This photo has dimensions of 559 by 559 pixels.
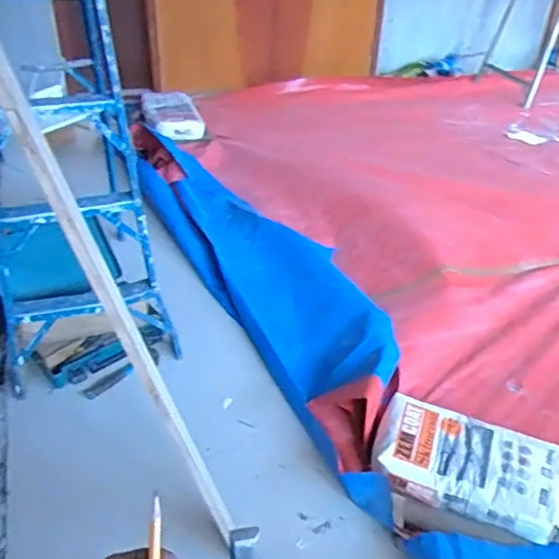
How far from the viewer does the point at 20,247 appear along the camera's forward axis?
5.775 ft

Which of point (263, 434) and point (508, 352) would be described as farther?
point (508, 352)

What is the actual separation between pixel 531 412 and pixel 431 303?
0.512m

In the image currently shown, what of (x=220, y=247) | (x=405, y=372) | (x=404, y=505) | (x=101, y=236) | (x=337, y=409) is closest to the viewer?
(x=404, y=505)

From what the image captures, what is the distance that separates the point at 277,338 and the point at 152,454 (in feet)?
1.865

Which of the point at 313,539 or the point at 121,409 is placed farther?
the point at 121,409

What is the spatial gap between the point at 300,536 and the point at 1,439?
2.895 feet

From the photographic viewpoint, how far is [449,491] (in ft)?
5.230

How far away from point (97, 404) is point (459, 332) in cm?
124.1

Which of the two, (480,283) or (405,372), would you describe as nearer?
(405,372)

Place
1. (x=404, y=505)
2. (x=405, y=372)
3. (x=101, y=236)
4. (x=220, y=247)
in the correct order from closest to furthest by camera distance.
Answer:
(x=404, y=505) → (x=405, y=372) → (x=101, y=236) → (x=220, y=247)

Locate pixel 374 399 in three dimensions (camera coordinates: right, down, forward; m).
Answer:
(0.278, 0.347, 1.738)

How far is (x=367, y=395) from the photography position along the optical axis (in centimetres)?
172.7

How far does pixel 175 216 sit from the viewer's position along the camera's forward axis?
2.676 m

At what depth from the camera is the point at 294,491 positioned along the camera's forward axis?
1.698 metres

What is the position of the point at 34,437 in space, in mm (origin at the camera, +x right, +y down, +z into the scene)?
(-701, 449, 1815)

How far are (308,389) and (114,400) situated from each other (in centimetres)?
59.1

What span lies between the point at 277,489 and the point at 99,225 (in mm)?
1158

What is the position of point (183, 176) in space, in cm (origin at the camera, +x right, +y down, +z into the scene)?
(-44.2, -48.4, 278.6)

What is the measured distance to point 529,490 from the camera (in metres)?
1.565

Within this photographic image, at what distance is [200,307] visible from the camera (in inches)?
87.51

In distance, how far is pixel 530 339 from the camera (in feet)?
7.069

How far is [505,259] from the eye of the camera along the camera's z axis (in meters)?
2.501
